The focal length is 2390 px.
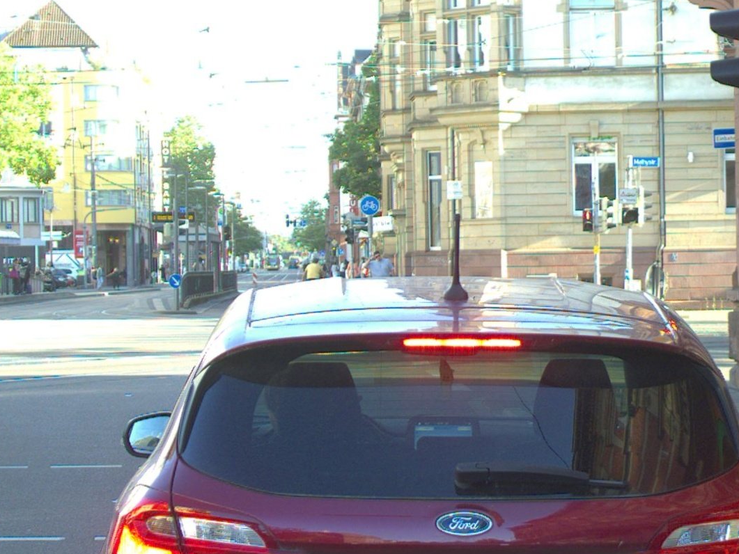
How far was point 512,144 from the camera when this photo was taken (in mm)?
63666

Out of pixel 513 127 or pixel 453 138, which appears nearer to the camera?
pixel 513 127

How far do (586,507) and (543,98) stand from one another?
58.8 meters

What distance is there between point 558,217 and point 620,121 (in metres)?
3.04

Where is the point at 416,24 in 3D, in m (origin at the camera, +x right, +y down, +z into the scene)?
(1.54, -8.27, 78.71)

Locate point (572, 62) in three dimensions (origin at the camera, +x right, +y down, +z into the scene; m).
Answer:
(5.39, -5.67, 63.27)

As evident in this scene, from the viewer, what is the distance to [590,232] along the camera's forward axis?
63.3 metres

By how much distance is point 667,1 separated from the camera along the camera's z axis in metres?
63.0

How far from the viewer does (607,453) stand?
4.97m

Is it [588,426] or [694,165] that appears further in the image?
[694,165]

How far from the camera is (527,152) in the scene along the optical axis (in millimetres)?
63445

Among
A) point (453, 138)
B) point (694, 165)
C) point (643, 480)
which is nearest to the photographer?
point (643, 480)

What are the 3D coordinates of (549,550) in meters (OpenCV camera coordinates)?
(0.36, 0.55, 4.79)

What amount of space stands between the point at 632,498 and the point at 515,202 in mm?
58725

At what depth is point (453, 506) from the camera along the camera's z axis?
16.1 feet

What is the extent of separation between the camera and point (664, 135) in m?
63.0

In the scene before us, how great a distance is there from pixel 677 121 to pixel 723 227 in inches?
119

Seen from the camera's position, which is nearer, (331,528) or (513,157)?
(331,528)

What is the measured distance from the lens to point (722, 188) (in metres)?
62.7

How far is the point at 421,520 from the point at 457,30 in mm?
59864

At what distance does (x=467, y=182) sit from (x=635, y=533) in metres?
65.2

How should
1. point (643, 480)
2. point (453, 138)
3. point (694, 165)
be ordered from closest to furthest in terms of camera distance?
point (643, 480)
point (694, 165)
point (453, 138)

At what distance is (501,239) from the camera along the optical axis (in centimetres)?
6394
